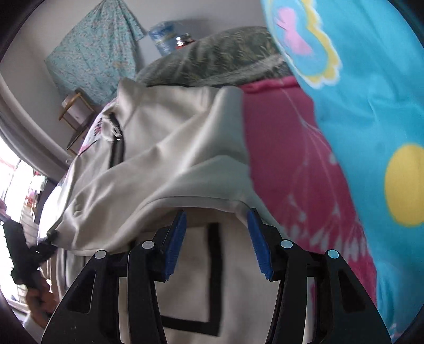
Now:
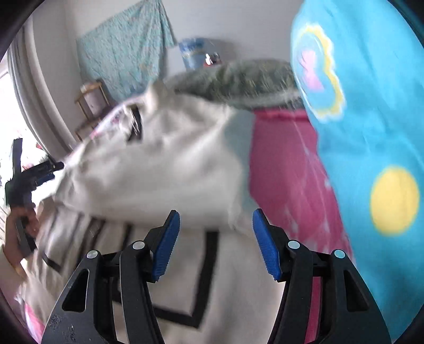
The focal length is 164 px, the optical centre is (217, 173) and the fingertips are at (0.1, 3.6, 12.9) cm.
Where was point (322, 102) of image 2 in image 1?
[313, 66]
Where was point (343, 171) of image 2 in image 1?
[350, 147]
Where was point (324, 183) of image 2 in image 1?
[329, 159]
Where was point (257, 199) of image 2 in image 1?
[258, 191]
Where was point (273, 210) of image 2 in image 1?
[277, 201]
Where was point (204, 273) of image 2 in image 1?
[214, 278]
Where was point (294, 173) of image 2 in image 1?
[294, 152]
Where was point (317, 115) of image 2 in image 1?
[309, 82]
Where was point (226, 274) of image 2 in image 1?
[236, 279]
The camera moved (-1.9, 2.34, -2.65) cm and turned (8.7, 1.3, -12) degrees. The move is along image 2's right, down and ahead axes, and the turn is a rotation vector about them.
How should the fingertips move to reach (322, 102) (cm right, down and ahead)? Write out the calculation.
Match in image 1: (313, 66)
Lens distortion: too large to triangulate
Depth by eye ≈ 17.6 cm
Right of the camera ≈ 14.6 cm
Down from the camera ≈ -9.8 cm
From the fingertips = (right, down, depth) − fingertips = (14.6, -9.8, 17.6) − (0.1, 3.6, 12.9) = (14.5, -13.4, 4.7) cm
Would closing now pinch that exact spot? no
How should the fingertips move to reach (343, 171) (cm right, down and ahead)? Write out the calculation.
Match in image 1: (350, 147)
Lens distortion: large, but it has little effect on this depth
With the camera's turn undone = (350, 147) rotated by (-8.7, -1.3, 12) degrees = (344, 199)
Disparity in y = 199 − 171 = 28 px
Pixels from centre = 199 − 173 = 26 px
Depth = (focal length × move down − pixels from centre × move ahead) / disparity = (164 × 2.34 − 26 × (-2.65)) / 28 = (383.76 − (-68.9)) / 28 = 452.66 / 28 = 16.2 cm
Right of the camera ≈ 16.0 cm
Down from the camera ≈ -0.3 cm
From the fingertips = (right, down, depth) − fingertips = (16.0, -0.3, 16.2) − (0.1, 3.6, 12.9) = (15.9, -3.9, 3.3) cm
Would closing now pinch that exact spot? no
